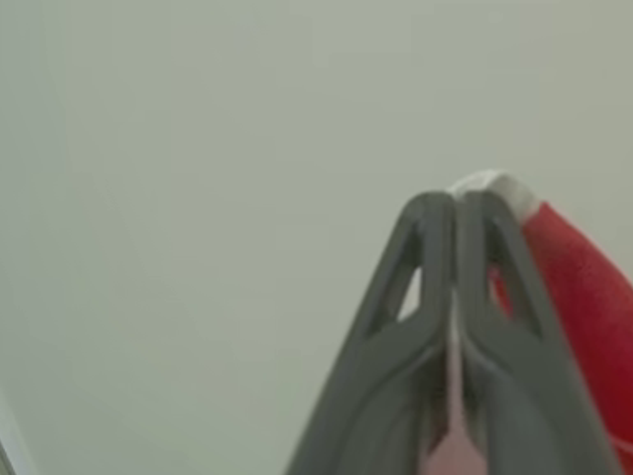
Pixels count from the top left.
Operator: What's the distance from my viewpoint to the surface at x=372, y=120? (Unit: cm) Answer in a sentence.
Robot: The depth of the surface at x=372, y=120 is 54.5 cm.
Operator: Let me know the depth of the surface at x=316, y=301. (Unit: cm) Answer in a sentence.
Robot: The surface at x=316, y=301 has a depth from the camera of 61.5 cm.
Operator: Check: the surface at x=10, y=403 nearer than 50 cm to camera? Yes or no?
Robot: No.
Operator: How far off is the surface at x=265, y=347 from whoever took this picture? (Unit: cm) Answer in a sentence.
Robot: In this image, the depth of the surface at x=265, y=347 is roughly 66.4 cm.
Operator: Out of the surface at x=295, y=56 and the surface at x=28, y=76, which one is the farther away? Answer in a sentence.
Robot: Comparing the surface at x=295, y=56 with the surface at x=28, y=76, the object at greater depth is the surface at x=28, y=76.
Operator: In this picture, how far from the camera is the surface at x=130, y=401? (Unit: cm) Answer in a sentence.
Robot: From where the picture was taken, the surface at x=130, y=401 is about 76.5 cm away.
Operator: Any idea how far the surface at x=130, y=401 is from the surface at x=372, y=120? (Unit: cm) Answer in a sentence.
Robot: A string stretched from the surface at x=130, y=401 to the surface at x=372, y=120 would measure 36.3 cm.
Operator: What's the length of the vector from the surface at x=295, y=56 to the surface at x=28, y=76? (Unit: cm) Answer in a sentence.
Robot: The distance separating the surface at x=295, y=56 and the surface at x=28, y=76 is roughly 25.4 cm.
